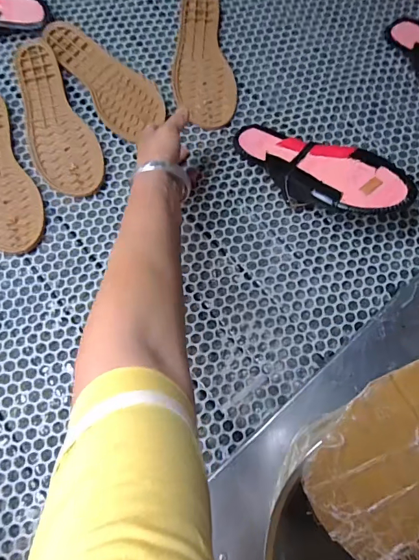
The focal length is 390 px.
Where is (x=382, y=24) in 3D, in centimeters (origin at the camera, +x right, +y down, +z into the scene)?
(26.6, -39.2, 59.4)

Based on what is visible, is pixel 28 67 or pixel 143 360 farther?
pixel 28 67

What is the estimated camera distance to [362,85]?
0.560 m

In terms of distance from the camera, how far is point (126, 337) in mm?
256

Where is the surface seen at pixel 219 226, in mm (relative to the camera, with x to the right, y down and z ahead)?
(13, -70, 503)

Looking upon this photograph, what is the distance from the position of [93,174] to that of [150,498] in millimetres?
450

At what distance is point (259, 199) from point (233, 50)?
0.818 feet

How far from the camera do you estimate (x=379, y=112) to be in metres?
0.552

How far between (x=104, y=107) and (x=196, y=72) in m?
0.143

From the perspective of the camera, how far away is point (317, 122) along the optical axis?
0.542 meters

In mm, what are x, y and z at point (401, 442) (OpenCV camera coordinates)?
(134, 114, 270)

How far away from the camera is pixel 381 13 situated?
0.601 metres

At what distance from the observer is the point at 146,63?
0.576m

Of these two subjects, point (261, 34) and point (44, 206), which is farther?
point (261, 34)

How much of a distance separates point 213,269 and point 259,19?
0.407 meters

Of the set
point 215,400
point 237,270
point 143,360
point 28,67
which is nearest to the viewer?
point 143,360

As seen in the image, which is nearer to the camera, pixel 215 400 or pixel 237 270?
pixel 215 400

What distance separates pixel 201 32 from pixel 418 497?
628 millimetres

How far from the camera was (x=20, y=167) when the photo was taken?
1.713 feet

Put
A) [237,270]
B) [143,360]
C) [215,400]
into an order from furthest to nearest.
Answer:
[237,270] → [215,400] → [143,360]

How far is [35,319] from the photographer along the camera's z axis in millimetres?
465

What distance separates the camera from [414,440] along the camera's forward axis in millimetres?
268

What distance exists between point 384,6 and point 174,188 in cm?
49.4
